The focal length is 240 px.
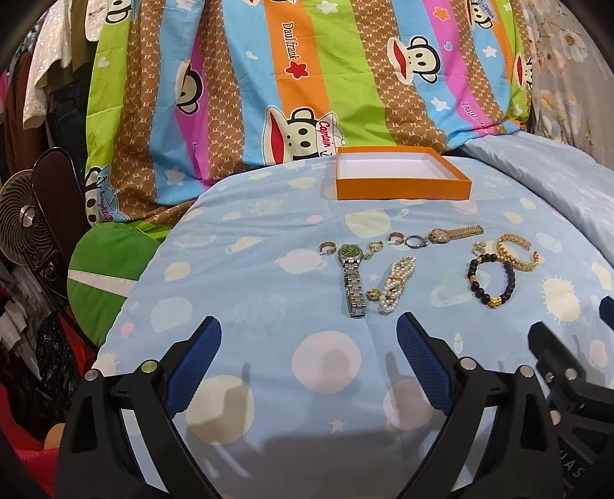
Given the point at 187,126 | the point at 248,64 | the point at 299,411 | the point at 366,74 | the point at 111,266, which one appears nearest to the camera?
the point at 299,411

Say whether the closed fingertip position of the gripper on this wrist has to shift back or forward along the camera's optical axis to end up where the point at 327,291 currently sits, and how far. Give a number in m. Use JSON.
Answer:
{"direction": "forward", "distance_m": 0.068}

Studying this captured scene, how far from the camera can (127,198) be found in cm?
46.2

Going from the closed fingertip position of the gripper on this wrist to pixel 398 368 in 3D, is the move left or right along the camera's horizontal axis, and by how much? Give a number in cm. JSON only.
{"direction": "right", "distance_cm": 6.1}

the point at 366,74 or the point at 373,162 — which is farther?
the point at 366,74

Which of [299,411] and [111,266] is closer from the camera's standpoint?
[299,411]

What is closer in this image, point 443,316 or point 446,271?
point 443,316

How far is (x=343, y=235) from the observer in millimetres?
258

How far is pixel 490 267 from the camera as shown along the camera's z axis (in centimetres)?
18.1

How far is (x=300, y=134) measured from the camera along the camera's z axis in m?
0.540

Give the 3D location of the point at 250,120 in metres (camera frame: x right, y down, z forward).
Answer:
(-0.152, -0.345, 0.556)

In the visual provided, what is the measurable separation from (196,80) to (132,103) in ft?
0.790

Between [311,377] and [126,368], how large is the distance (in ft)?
0.538

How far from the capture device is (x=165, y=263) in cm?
26.3

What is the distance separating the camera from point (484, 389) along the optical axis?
1.95 inches

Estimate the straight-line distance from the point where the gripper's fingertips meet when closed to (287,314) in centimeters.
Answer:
5.7

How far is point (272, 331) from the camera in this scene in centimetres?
17.1

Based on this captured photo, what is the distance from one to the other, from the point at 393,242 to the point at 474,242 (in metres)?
0.099

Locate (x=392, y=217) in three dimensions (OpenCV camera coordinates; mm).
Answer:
(102, -38, 269)

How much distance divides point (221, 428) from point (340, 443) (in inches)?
2.94

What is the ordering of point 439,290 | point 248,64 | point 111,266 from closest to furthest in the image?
point 439,290 → point 111,266 → point 248,64

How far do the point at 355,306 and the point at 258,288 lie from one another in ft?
0.295

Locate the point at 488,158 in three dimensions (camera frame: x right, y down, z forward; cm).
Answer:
(43.4, -21.7, 41.0)

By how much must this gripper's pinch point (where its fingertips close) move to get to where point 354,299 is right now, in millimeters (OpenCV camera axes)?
(37, 4, 46)

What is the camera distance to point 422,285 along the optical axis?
185mm

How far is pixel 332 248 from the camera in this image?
0.796 ft

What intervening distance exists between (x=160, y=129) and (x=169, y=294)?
18.90 inches
